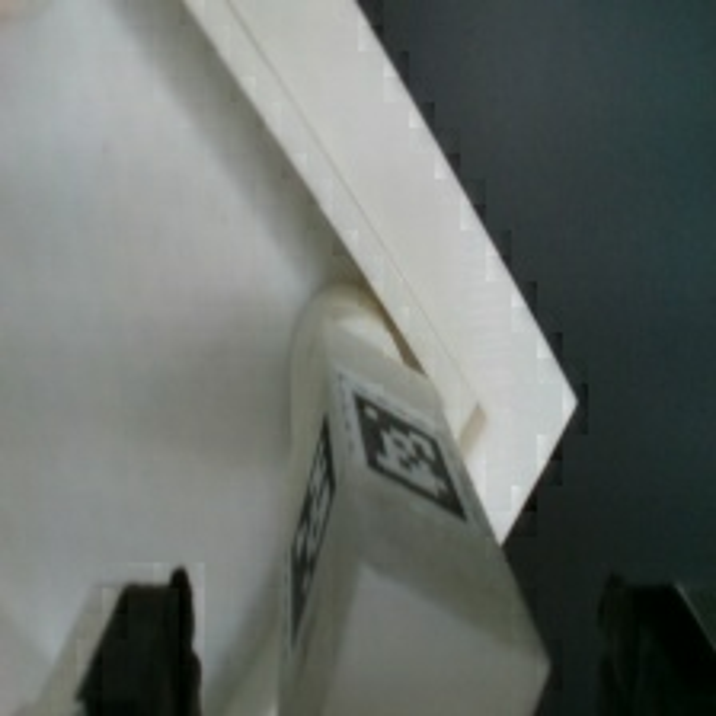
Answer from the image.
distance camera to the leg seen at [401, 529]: 8 centimetres
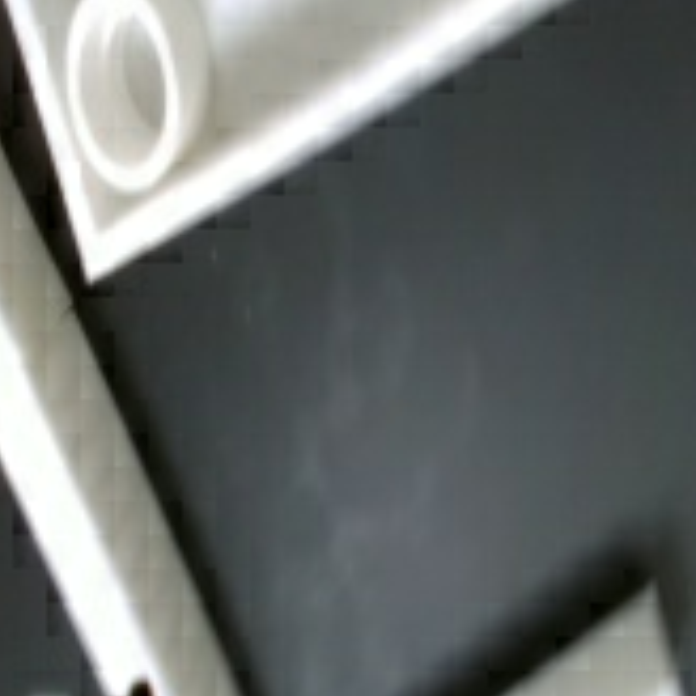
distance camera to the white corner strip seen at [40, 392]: 22 centimetres
